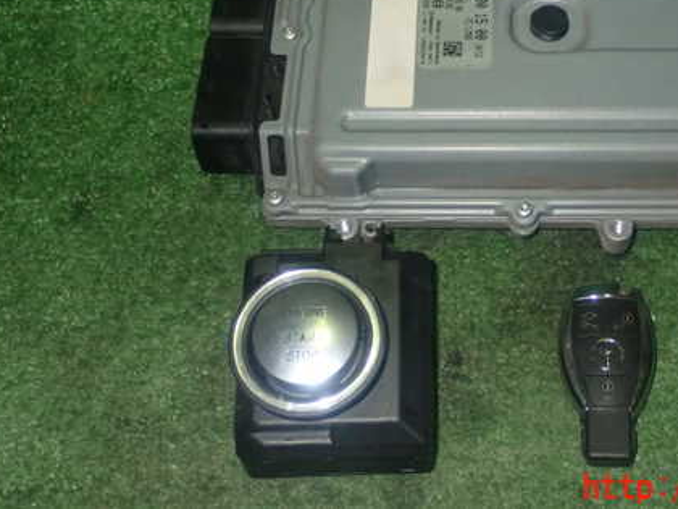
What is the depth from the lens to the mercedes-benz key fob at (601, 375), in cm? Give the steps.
Edge pixels: (607, 285), (607, 466)
Real span across the view ≈ 7.8 cm
Apparent span = 466 - 285 = 181 px
Focal length ≈ 1230 px
Depth = focal length * real span / apparent span = 1230 * 7.8 / 181 = 53.0 cm
